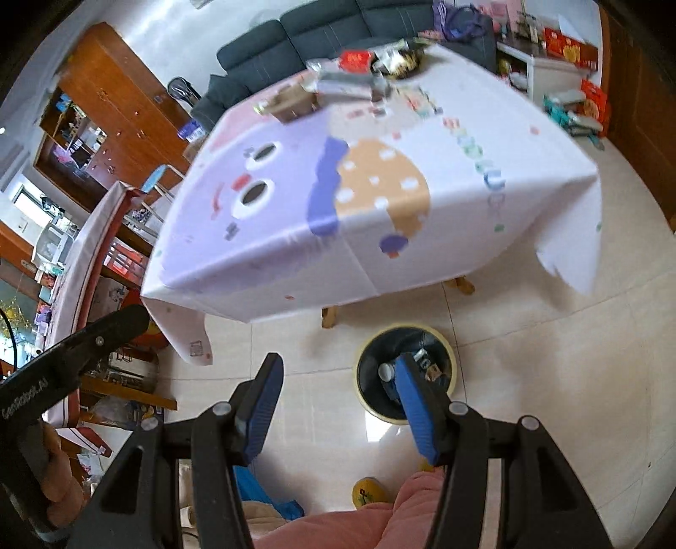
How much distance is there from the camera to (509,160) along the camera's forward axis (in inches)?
7.41

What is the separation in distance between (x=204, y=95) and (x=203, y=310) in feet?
5.889

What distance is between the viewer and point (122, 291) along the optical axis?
52.63 inches

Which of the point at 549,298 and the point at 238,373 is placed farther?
the point at 238,373

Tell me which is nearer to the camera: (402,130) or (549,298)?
(402,130)

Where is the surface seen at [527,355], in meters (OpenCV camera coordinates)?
(0.589, 0.202, 0.630)

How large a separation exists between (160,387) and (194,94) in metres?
2.497

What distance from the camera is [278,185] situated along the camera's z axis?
0.290 meters

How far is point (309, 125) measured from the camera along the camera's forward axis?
0.339 metres

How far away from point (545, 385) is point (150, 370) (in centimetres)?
187.7

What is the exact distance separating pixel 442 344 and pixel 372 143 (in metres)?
0.441

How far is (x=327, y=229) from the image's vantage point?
0.236 meters

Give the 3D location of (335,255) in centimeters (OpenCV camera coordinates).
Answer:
(-0.4, -3.7, 26.9)

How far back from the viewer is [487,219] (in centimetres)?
22.0

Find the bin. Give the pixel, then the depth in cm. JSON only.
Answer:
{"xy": [374, 357], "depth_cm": 66.3}

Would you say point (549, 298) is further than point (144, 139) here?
No

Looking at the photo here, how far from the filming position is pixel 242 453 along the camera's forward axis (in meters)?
0.065

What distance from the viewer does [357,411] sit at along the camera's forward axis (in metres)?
0.762
